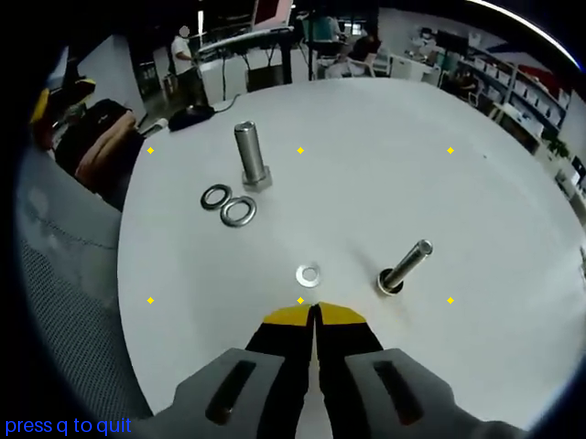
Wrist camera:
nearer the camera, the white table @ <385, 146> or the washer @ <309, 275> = the washer
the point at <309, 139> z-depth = 0.251 meters
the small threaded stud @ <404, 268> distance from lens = 0.096 meters
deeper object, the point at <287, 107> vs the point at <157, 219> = the point at <287, 107>
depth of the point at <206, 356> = 0.100 meters
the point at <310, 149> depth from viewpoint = 0.235 meters
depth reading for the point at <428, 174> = 0.207 meters
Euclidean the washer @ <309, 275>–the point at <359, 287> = 0.038 meters
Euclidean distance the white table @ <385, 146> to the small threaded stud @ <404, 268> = 0.201 meters
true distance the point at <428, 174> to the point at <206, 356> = 0.297 meters
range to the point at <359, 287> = 0.132 meters
